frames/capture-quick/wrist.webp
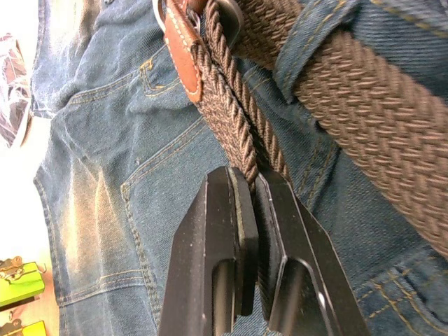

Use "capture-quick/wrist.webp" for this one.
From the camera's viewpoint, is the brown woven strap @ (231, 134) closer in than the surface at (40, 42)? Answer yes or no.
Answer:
yes
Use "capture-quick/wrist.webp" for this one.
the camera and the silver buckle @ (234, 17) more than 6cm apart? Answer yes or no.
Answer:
yes
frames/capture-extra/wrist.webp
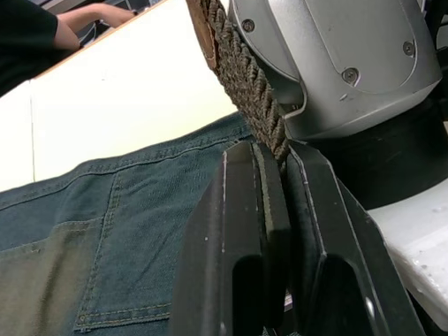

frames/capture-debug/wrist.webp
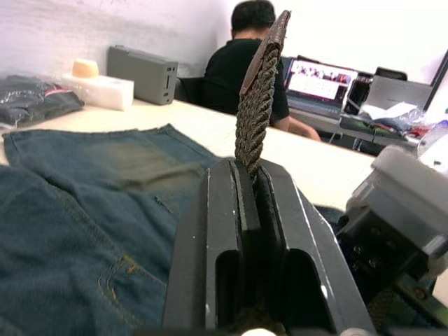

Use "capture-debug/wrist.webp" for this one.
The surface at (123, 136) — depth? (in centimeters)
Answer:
around 47.8cm
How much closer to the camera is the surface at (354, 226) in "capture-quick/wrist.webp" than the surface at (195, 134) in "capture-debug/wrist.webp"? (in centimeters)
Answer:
45.3cm
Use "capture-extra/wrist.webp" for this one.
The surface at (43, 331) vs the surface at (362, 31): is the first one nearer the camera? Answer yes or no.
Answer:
no
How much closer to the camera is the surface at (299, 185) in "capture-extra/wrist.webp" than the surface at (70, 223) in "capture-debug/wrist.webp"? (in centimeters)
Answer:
17.1cm
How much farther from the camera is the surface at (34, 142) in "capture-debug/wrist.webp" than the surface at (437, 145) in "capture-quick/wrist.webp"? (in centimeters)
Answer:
30.6cm
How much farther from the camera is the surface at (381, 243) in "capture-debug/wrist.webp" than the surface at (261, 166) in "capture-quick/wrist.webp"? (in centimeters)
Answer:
5.3cm
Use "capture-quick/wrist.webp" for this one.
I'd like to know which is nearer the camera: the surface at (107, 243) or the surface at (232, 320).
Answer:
the surface at (232, 320)
